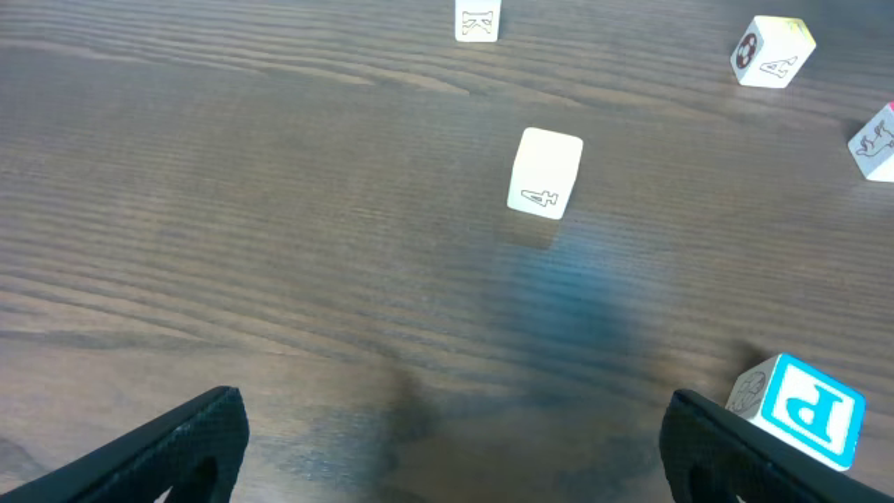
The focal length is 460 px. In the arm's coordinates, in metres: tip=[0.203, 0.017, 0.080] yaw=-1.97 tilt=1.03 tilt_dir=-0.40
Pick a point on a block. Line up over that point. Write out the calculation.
Block: at (787, 397)
Spot straight below the gripper: (444, 471)
Gap right in the picture ≈ 0.120 m
Gap up in the picture ≈ 0.020 m
Picture right, in the arm's axes = (cos(yaw), sin(yaw)) = (cos(-1.97), sin(-1.97)) = (-0.389, -0.921)
Picture up, in the arm's axes = (-sin(yaw), cos(yaw)) = (0.921, -0.389)
Move = gap right × picture right + gap up × picture up = 0.120 × (-0.389, -0.921) + 0.020 × (0.921, -0.389) = (-0.028, -0.118) m
Target = tip + move = (0.203, 0.017) + (-0.028, -0.118) = (0.175, -0.101) m
Length of the move = √((-0.028)² + (-0.118)²) = 0.121 m
Lined up to begin with (within 0.02 m)? 0.121 ≥ 0.02, so no
